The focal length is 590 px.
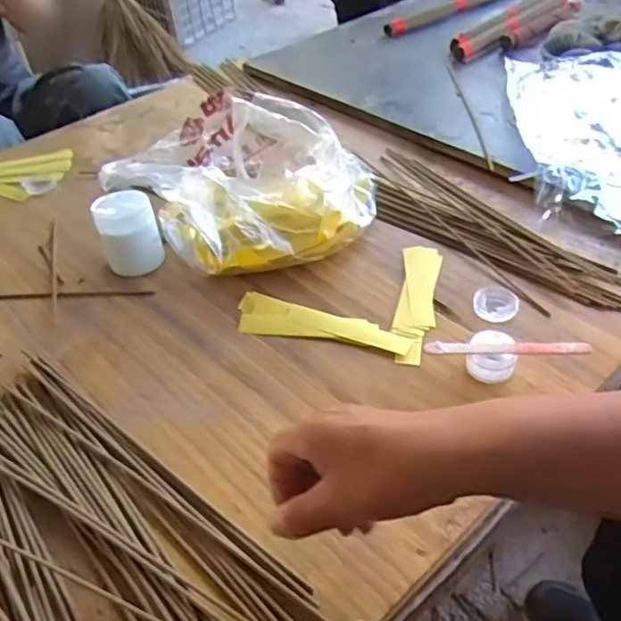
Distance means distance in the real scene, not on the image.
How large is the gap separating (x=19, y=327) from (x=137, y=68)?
173.3cm

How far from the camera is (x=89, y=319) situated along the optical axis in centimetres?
54.2

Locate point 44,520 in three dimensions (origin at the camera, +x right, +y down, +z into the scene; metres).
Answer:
(-0.177, 0.139, 0.392)

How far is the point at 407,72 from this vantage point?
87.7 cm

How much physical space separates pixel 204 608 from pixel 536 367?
29.6 centimetres

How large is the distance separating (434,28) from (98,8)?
1526 mm

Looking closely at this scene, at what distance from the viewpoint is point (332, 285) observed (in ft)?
1.815

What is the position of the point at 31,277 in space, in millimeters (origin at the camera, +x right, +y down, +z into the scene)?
(-280, -34, 593)

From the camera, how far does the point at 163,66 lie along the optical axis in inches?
81.08

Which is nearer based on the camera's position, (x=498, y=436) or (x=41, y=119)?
(x=498, y=436)

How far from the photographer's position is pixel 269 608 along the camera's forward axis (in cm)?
34.1

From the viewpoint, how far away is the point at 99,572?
1.201 feet

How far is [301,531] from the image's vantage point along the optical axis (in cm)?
31.6

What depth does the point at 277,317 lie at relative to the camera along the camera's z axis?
1.725 ft

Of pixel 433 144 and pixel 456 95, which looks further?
pixel 456 95

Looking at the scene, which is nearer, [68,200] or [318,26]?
[68,200]

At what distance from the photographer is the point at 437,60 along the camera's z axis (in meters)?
0.886

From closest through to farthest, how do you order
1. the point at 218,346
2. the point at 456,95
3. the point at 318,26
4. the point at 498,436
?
the point at 498,436, the point at 218,346, the point at 456,95, the point at 318,26

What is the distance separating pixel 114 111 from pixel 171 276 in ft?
1.415

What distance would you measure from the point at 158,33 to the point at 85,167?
148.6 cm

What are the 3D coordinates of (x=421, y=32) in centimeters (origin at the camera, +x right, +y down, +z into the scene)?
(17.9, -44.9, 95.3)

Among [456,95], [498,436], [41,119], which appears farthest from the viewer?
[41,119]

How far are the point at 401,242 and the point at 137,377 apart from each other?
287mm
